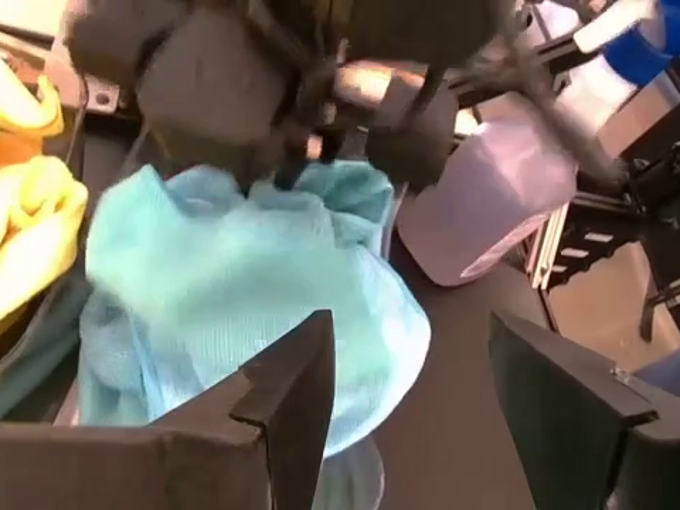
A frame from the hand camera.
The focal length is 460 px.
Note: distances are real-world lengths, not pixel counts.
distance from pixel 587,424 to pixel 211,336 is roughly 172 mm
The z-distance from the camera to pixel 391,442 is 333 mm.
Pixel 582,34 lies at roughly 267 mm from the camera.
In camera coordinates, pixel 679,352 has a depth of 815 mm.
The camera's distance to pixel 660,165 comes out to 569 mm.
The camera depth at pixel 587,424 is 64 mm.
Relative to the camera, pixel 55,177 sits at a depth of 234 mm.
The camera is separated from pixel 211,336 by 208 mm.
